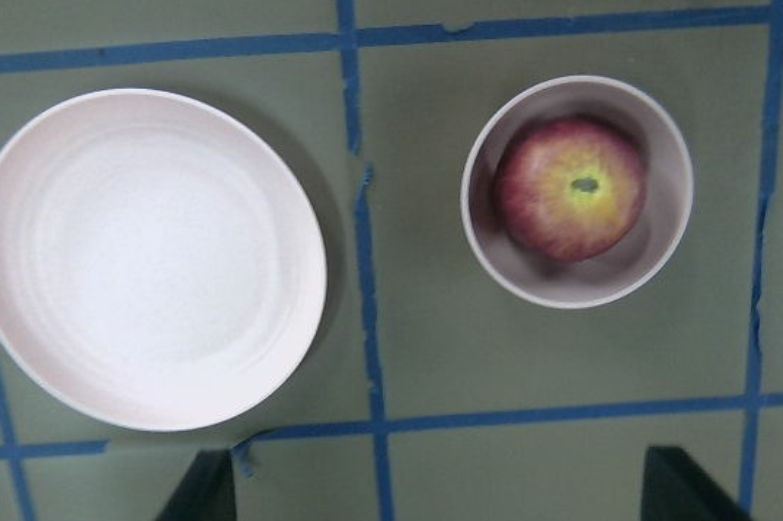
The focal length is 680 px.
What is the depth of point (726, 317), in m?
0.429
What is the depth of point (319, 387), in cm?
43.4
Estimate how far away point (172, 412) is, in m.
0.415
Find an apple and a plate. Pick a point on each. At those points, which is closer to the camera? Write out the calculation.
Apple: at (568, 184), depth ≈ 33.8 cm
Plate: at (150, 264), depth ≈ 40.7 cm
Comparison: 33.8 < 40.7
Closer to the camera: apple
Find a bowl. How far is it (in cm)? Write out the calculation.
Location: (594, 281)
Edges: (576, 76), (576, 307)
Size in the image = 307 − 76 = 231 px
True size ≈ 11.9 cm
Depth = focal length × true size / size in the image = 680 × 11.9 / 231 = 35.0 cm
